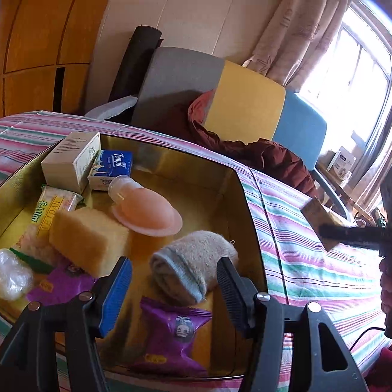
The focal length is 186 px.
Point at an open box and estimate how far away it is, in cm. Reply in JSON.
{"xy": [193, 187], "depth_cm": 30.3}
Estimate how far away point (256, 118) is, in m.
0.826
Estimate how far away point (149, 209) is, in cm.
17.9
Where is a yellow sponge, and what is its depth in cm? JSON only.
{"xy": [87, 238], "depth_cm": 12.3}
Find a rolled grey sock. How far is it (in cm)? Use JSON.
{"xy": [193, 265], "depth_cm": 13.9}
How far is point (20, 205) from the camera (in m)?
0.174
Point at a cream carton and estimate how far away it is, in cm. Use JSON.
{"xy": [69, 159], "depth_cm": 18.6}
